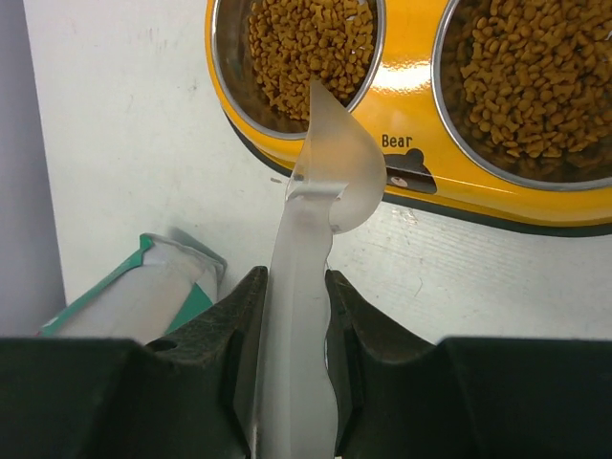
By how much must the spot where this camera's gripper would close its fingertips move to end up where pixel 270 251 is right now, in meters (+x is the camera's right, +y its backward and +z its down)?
(-0.031, -0.227, 0.005)

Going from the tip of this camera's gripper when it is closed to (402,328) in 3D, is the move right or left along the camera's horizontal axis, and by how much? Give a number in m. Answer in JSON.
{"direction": "right", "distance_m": 0.026}

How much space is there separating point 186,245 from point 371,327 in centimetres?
38.1

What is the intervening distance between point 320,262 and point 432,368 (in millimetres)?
97

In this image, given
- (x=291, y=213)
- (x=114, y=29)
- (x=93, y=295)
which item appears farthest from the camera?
(x=114, y=29)

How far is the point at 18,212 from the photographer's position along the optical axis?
22.28 inches

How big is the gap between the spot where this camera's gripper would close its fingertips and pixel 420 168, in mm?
131

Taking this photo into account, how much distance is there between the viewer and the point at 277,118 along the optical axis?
29.5 centimetres

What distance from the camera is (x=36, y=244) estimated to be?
23.58 inches

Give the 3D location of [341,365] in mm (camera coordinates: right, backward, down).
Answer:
(8, -84, 31)

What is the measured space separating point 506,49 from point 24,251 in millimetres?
686

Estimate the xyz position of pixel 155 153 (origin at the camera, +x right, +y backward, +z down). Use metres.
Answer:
(-0.166, -0.420, -0.084)

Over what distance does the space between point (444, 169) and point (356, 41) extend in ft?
0.368

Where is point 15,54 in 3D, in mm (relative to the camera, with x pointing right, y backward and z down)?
(-391, -505, -236)

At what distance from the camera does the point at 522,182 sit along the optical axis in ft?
0.694

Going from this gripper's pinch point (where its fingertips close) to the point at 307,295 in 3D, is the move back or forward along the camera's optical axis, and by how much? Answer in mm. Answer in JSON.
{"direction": "back", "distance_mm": 25}

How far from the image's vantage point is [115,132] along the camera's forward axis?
17.50 inches

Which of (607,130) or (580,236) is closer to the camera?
(607,130)

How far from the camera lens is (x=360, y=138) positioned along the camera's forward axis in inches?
6.72

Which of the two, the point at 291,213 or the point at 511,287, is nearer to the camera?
the point at 291,213

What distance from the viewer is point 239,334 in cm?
8.1

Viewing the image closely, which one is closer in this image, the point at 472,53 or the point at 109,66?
the point at 472,53

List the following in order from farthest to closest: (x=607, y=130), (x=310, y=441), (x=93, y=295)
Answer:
(x=93, y=295)
(x=607, y=130)
(x=310, y=441)

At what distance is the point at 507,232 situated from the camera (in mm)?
264

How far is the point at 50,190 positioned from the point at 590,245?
68.6 centimetres

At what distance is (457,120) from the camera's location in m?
0.222

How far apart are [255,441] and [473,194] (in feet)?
0.636
